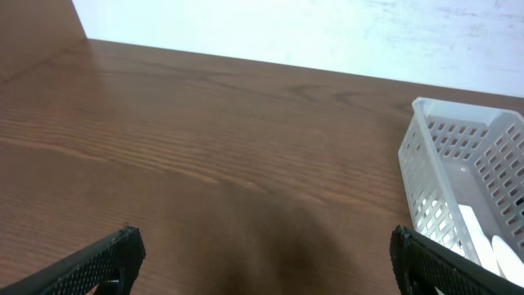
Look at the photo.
How far must you still advance to be level with the container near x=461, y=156? Answer: Around 10.6 in.
Where is the container left-right relative to the gripper fingers, and how far? Answer: Right 11.3 in.
